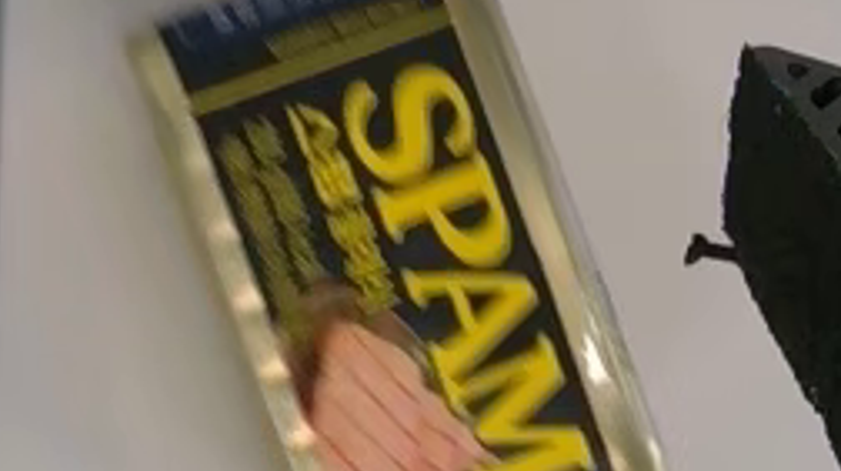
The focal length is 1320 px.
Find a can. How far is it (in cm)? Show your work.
Location: (362, 162)
Edge pixels: (234, 327), (568, 201)
Size in pixels = √((568 - 234)² + (327 - 201)²) = 357 px
True size ≈ 4.9 cm
Distance from the camera = focal length · true size / size in pixels = 1320 · 4.9 / 357 = 18.1 cm
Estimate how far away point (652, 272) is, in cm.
24.7
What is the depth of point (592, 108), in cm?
24.6
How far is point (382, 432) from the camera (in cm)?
17.6
